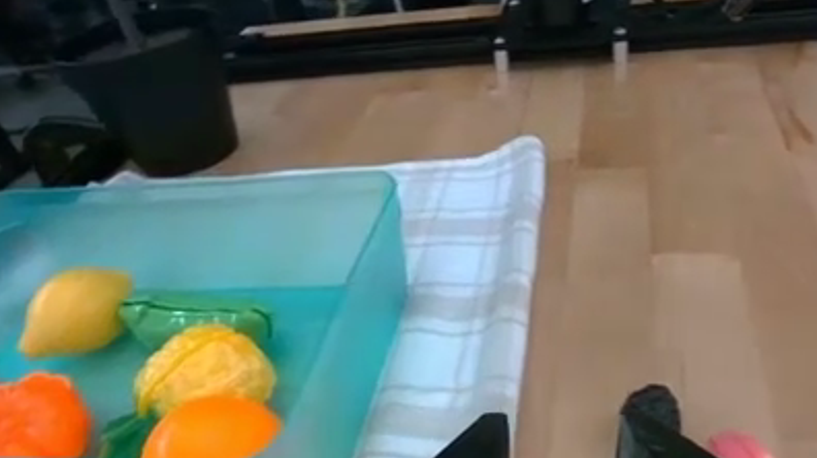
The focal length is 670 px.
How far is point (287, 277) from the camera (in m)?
0.386
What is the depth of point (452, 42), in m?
0.633
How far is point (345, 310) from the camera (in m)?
0.265
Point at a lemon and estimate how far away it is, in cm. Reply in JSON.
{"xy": [73, 308], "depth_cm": 33.9}
